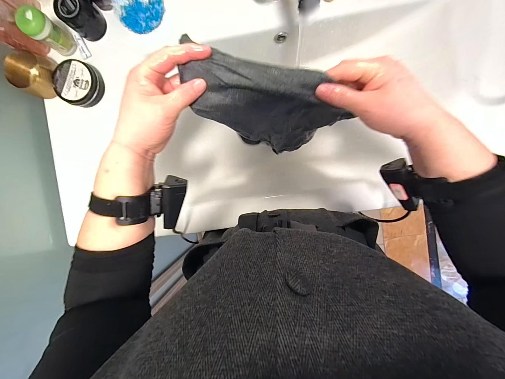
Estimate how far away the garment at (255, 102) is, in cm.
35.3
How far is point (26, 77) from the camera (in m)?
0.400
